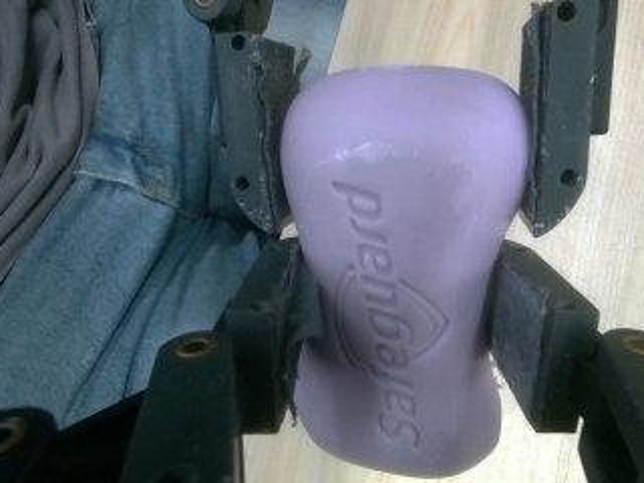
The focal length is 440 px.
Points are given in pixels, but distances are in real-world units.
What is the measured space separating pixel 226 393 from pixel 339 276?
0.030 m

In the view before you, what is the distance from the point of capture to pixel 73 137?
27.6 centimetres

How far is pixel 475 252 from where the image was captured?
75 millimetres

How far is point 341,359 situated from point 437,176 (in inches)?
1.53

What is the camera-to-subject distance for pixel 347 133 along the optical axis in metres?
0.072

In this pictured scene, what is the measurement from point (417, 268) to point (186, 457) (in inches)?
1.78

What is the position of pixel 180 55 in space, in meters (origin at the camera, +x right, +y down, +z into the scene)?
(-0.098, -0.130, 0.310)

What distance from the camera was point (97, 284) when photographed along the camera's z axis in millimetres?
280

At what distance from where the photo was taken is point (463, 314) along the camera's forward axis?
7.8cm

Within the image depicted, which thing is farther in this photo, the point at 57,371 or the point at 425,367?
the point at 57,371

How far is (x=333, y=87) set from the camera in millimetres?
75

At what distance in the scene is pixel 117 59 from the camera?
0.994 feet

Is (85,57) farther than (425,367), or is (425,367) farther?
(85,57)

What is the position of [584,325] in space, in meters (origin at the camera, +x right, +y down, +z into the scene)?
(0.040, 0.013, 0.063)

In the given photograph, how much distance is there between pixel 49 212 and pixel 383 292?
268 mm

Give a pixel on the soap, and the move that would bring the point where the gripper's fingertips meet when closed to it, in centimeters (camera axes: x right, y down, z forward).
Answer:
(401, 262), offset (-0.3, -0.3, -3.7)

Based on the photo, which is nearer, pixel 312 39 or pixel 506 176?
pixel 506 176

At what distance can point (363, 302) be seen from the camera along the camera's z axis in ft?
0.257
